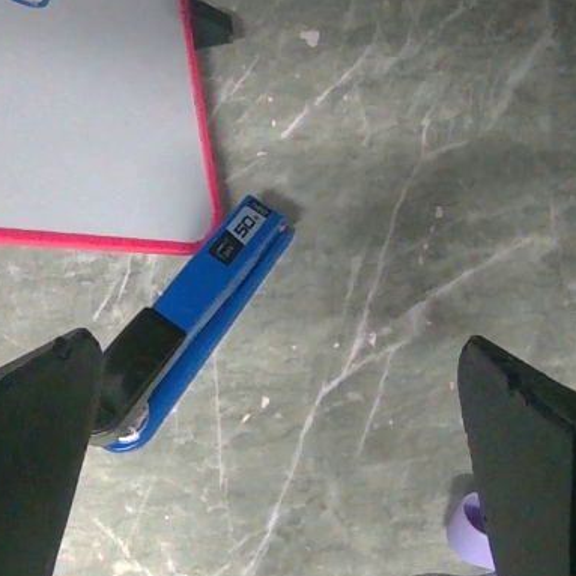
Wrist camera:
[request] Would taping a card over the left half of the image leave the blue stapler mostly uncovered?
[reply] no
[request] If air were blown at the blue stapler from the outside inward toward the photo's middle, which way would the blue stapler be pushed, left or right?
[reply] right
